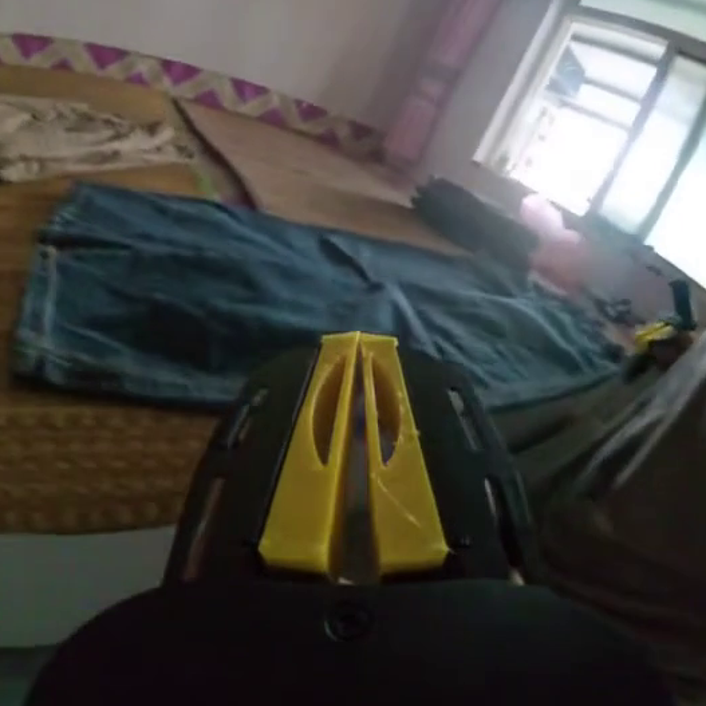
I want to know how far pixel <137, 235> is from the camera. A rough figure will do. 33 centimetres
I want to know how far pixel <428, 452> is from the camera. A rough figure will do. 8 centimetres
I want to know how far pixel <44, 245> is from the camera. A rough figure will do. 26 centimetres
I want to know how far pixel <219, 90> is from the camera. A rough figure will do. 159 centimetres
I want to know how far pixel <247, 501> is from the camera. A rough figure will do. 7 centimetres
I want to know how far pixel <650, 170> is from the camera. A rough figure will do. 133 centimetres
